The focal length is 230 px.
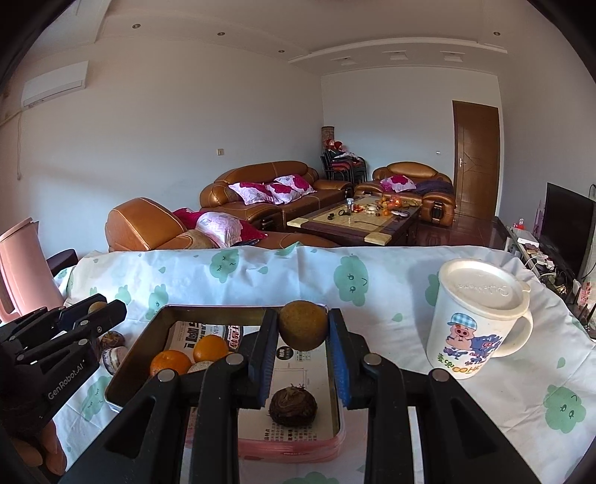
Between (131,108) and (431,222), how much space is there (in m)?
3.965

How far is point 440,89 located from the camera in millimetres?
2654

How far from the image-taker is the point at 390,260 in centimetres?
29.3

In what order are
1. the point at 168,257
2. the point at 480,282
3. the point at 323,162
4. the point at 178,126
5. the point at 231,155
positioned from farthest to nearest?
1. the point at 323,162
2. the point at 231,155
3. the point at 178,126
4. the point at 168,257
5. the point at 480,282

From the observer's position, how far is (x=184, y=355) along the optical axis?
0.194m

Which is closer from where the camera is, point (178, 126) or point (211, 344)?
point (211, 344)

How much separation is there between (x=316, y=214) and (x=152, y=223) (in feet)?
4.205

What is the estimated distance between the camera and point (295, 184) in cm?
299.0

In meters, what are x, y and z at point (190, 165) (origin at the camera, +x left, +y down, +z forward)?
(1.313, -1.082, 2.356)

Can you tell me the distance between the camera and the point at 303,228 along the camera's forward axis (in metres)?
1.653

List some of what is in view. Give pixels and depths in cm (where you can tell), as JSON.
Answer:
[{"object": "dark brown round fruit", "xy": [293, 405], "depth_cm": 15.1}, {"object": "lidded white cartoon mug", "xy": [477, 317], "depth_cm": 13.4}, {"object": "shallow metal tray", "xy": [134, 357], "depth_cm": 17.2}, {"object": "pink kettle", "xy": [22, 268]}, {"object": "similar brown-green fruit", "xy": [304, 326], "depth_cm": 10.9}]

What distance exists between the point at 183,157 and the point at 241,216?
1.156 m

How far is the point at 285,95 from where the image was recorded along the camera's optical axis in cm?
323.0

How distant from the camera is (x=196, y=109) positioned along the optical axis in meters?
2.162

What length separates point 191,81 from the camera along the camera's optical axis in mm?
1954

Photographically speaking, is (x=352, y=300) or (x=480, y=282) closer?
(x=480, y=282)

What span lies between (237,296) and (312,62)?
178.69 inches

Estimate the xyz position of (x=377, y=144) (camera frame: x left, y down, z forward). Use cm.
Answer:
(-144.9, -211.3, 377.0)
